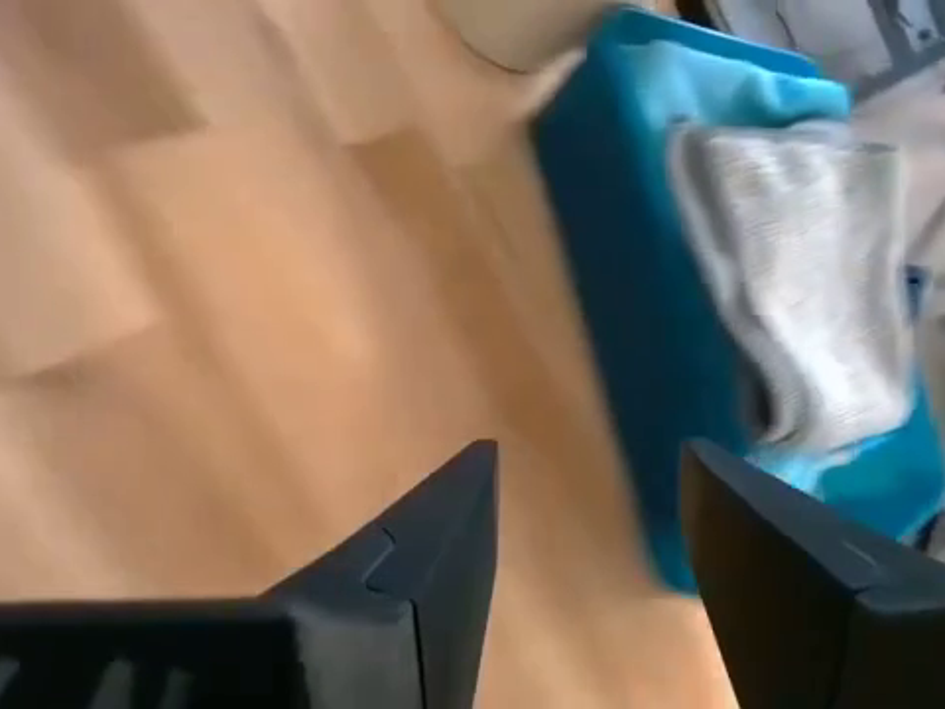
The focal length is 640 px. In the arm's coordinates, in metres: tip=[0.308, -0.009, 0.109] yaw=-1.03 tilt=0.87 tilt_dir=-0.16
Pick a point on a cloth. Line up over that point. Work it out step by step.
Cloth: pixel (788, 193)
Going straight down, the gripper lands at: (332, 495)
Gap right in the image ≈ 0.159 m
Gap up in the image ≈ 0.129 m
Image right, in the arm's axes = (cos(yaw), sin(yaw)) = (cos(-1.03), sin(-1.03)) = (0.515, -0.857)
Image up, in the arm's axes = (-sin(yaw), cos(yaw)) = (0.857, 0.515)
Move = gap right × image right + gap up × image up = 0.159 × (0.515, -0.857) + 0.129 × (0.857, 0.515) = (0.192, -0.070) m
New position = tip + move = (0.308, -0.009) + (0.192, -0.070) = (0.500, -0.079) m
Length of the move = √(0.192² + (-0.070)²) = 0.204 m
Lined up before moving (within 0.02 m)? 0.204 ≥ 0.02, so no
